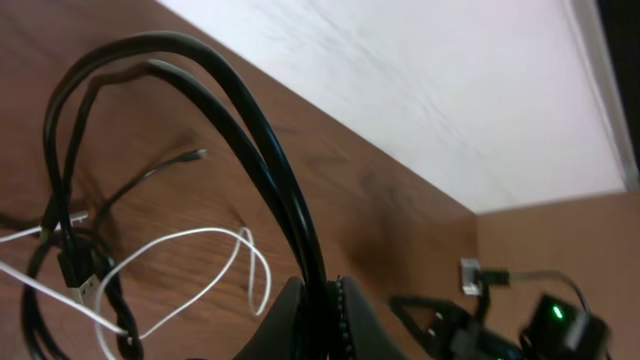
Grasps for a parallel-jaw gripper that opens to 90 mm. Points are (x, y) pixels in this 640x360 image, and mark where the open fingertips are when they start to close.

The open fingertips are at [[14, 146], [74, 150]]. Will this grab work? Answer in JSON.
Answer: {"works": true}

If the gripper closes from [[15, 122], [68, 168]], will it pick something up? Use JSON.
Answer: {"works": true}

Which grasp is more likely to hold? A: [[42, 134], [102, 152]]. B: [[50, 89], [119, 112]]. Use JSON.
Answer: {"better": "B", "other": "blocked"}

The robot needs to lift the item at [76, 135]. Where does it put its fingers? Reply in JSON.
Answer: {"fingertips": [[60, 90], [113, 114]]}

